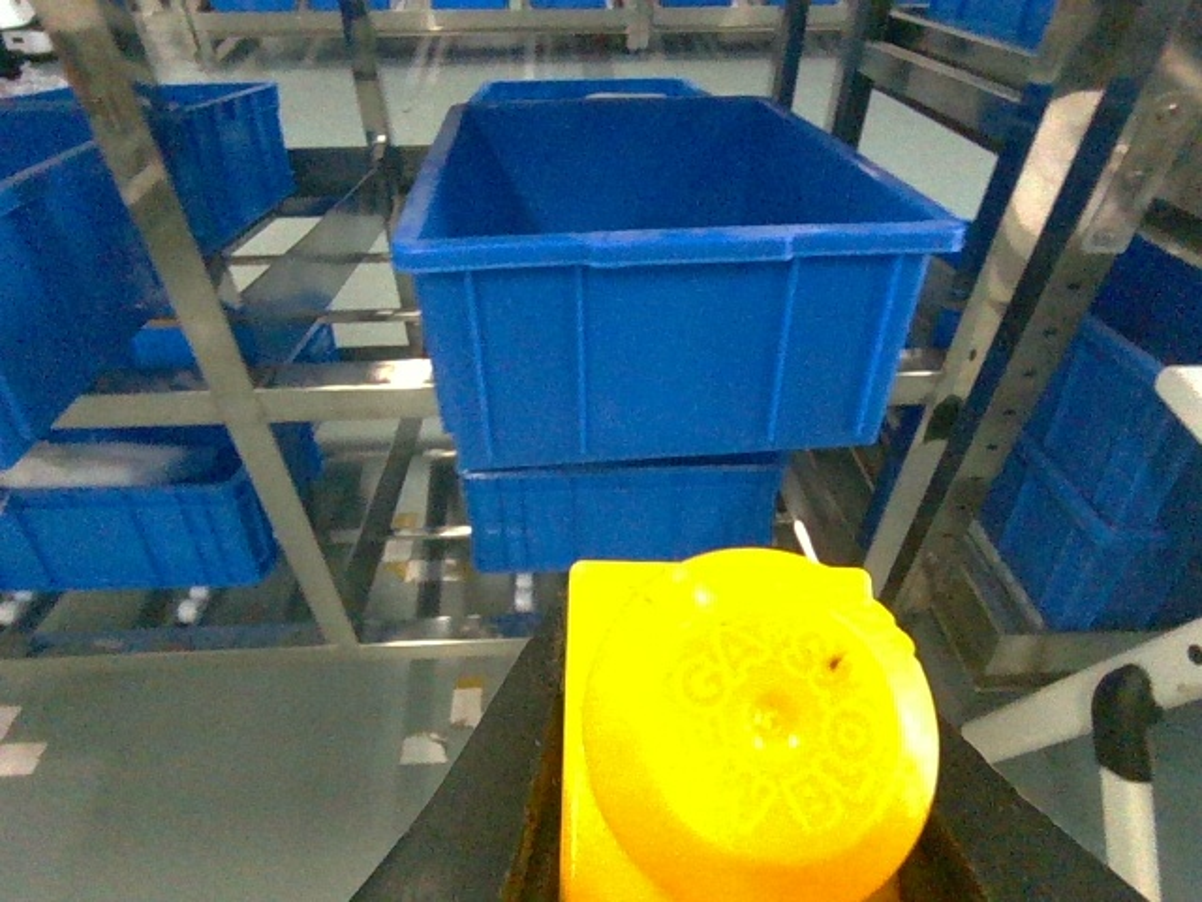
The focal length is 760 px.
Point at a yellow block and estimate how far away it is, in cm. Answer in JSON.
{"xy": [750, 730], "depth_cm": 6.3}
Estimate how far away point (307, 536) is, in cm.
81.6
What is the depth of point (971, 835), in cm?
6.4
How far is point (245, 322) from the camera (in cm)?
65.7
